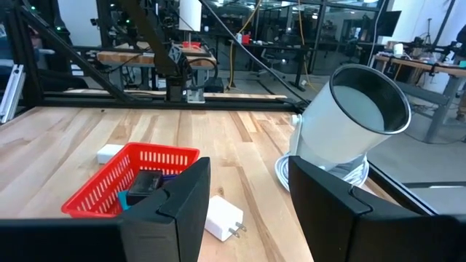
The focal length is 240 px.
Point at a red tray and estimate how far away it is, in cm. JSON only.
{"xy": [92, 203], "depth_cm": 27.8}
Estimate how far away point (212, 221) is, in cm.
27.9
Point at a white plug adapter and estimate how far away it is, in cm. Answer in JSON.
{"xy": [223, 221], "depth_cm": 27.8}
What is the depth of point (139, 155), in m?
0.368
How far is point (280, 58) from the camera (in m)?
4.244
